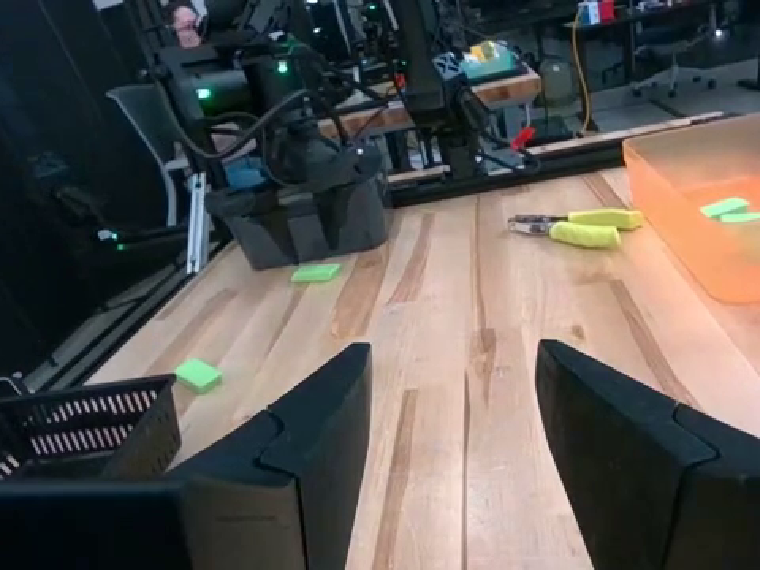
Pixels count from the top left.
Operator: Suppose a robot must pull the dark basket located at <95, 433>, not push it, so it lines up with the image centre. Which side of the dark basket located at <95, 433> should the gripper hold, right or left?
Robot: right
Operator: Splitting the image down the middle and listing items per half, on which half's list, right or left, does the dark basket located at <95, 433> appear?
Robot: left
